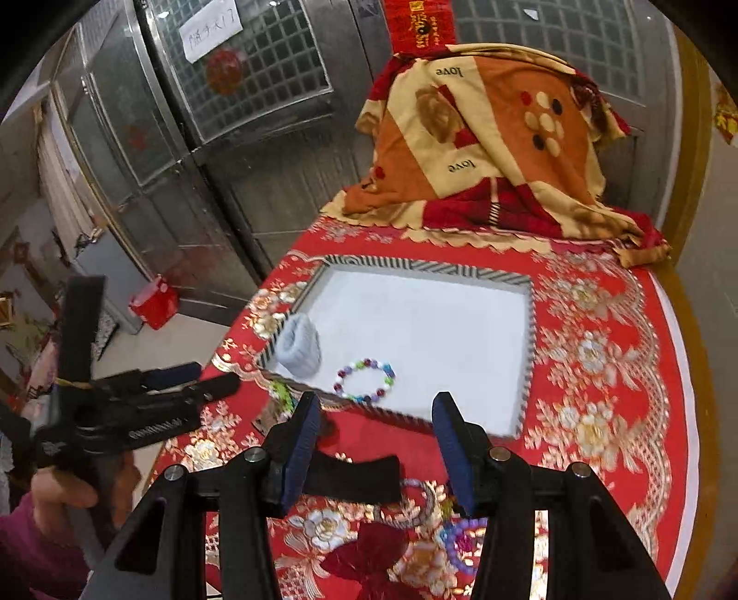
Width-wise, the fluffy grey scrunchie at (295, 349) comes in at sixty-two millimetres.
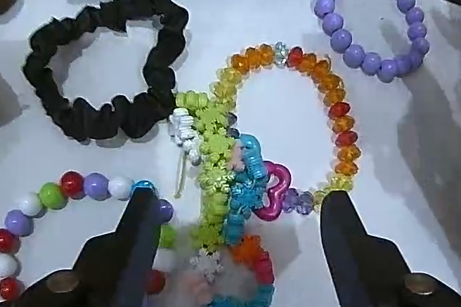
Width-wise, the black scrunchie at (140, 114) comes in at sixty-one millimetres.
